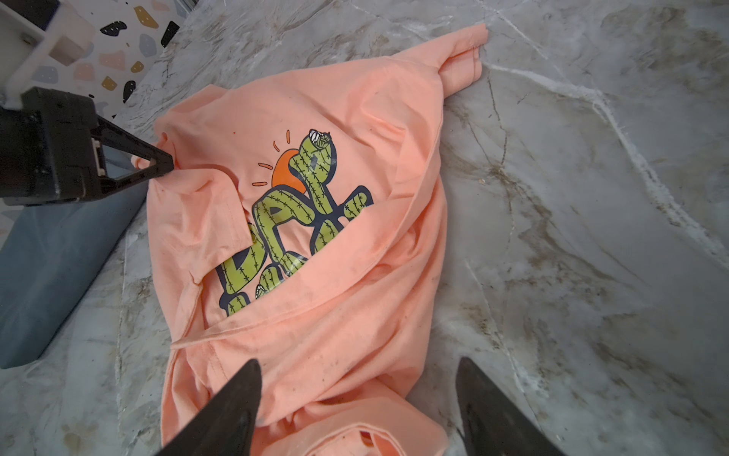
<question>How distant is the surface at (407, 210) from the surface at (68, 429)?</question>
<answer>~0.412 meters</answer>
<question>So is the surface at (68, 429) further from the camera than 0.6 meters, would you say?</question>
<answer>nope</answer>
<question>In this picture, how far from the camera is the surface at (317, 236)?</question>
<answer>~0.247 meters</answer>
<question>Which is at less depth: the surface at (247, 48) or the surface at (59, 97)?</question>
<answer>the surface at (59, 97)</answer>
